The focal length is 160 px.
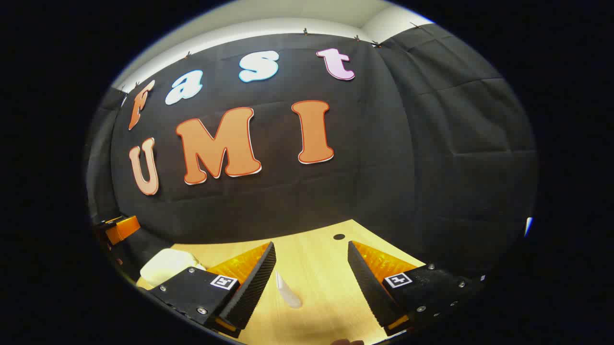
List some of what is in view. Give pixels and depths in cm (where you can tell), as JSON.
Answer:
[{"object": "suitcase", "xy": [168, 266]}, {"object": "white tube", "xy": [288, 291]}, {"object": "wooden table", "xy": [316, 268], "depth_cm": 45.4}]

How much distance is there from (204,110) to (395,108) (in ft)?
3.077

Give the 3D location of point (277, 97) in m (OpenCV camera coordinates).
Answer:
(-0.130, -0.390, 0.571)

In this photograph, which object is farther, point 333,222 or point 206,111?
point 333,222

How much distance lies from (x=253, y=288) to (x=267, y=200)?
1.953 feet

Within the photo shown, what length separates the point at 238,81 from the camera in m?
0.508

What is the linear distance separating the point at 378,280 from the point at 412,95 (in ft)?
2.984

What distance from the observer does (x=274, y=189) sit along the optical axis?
0.647 meters

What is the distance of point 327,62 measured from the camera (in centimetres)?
58.6

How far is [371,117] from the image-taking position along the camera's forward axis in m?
0.708

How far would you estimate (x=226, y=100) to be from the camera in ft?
1.688

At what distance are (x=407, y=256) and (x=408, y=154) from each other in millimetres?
575

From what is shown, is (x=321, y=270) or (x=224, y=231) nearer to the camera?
(x=321, y=270)

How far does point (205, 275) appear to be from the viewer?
6.0cm

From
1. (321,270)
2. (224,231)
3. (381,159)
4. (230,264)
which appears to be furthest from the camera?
(381,159)

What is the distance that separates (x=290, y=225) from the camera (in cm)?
70.8

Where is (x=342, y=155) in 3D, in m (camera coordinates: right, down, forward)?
(0.167, -0.113, 0.706)

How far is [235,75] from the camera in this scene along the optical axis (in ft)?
1.630
